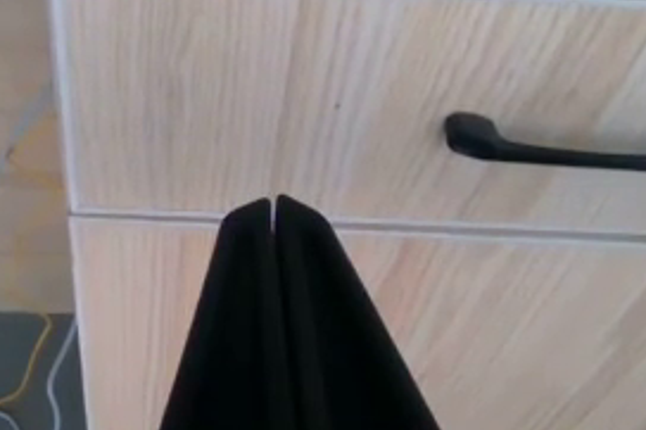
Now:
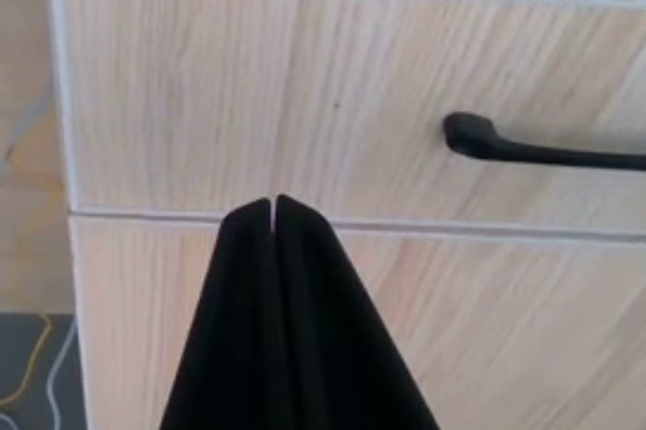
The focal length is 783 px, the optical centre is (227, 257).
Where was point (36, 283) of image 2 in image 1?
[36, 282]
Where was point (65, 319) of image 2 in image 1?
[65, 318]
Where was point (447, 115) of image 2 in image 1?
[448, 115]
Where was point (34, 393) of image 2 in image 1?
[34, 392]
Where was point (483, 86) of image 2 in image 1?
[484, 86]
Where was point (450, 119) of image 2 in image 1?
[451, 120]
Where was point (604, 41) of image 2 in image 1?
[606, 41]
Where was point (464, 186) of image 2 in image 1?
[465, 186]
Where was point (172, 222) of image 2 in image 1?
[172, 222]
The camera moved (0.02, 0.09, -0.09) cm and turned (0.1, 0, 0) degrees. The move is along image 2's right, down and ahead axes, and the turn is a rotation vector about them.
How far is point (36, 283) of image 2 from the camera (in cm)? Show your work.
In image 1: (36, 282)
Lens distortion: small
Without the rotation = (36, 282) rotated by (-0.1, 0, 0) degrees = (36, 283)
Parallax in x = 36 - 36 = 0 px, too small to triangulate
Depth ≈ 113.6 cm
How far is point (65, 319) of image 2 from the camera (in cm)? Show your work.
In image 1: (65, 318)
Lens distortion: small
Without the rotation = (65, 318) rotated by (-0.1, 0, 0) degrees = (65, 319)
Parallax in x = 65 - 65 = 0 px, too small to triangulate
Depth ≈ 120.2 cm
